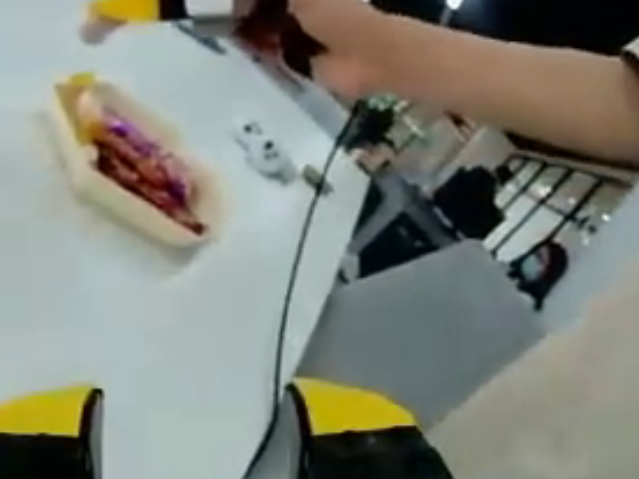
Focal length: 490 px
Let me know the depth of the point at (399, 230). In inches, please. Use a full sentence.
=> From the lens, the point at (399, 230) is about 136.3 in away.
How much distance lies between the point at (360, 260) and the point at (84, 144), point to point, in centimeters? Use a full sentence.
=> The segment joining the point at (360, 260) and the point at (84, 144) has a length of 317.6 cm.
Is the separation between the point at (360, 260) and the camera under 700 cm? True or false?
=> True.
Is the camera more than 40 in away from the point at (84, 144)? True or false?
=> False.
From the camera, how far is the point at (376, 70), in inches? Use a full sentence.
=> The point at (376, 70) appears at a camera distance of 12.6 in.
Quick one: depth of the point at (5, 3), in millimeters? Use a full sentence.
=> From the viewpoint of this photo, the point at (5, 3) is 472 mm away.
